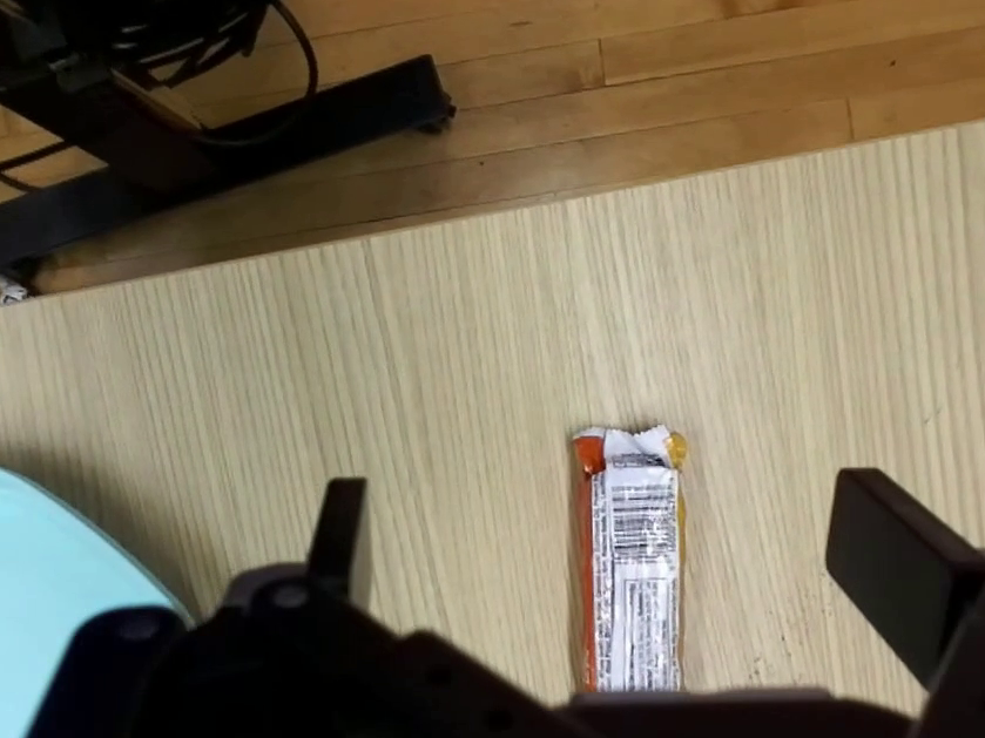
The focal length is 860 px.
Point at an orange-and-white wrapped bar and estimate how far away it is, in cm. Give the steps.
Pixel: (636, 562)
Endpoints: (579, 559), (681, 558)
Size in pixels = √((681 - 579)² + (559 - 558)²) = 102 px
Physical size ≈ 4.1 cm
Depth = focal length · physical size / size in pixels = 860 · 4.1 / 102 = 34.6 cm
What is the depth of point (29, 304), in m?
0.373
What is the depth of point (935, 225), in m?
0.360
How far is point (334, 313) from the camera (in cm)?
37.0
